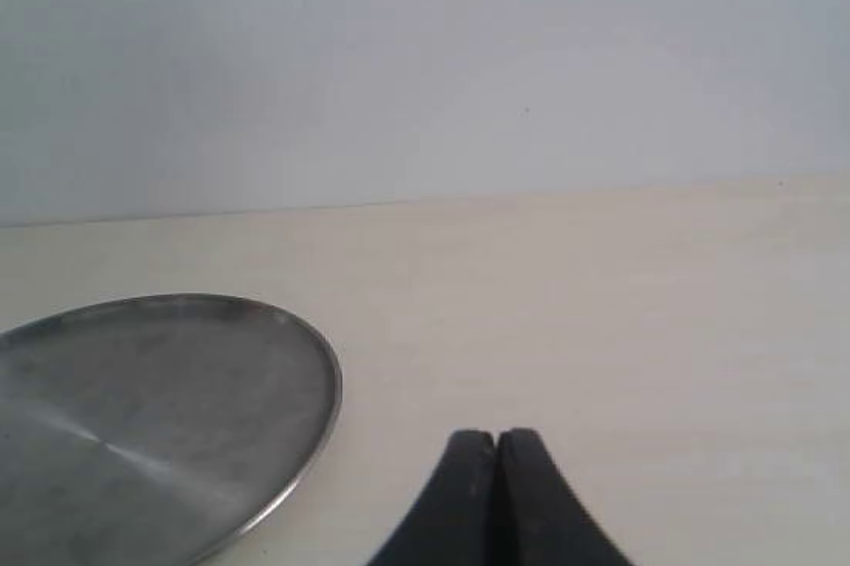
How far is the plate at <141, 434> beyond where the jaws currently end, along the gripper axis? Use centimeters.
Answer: 29.9 centimeters
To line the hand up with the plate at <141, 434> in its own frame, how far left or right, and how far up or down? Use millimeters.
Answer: 208 millimeters left; 177 millimeters down
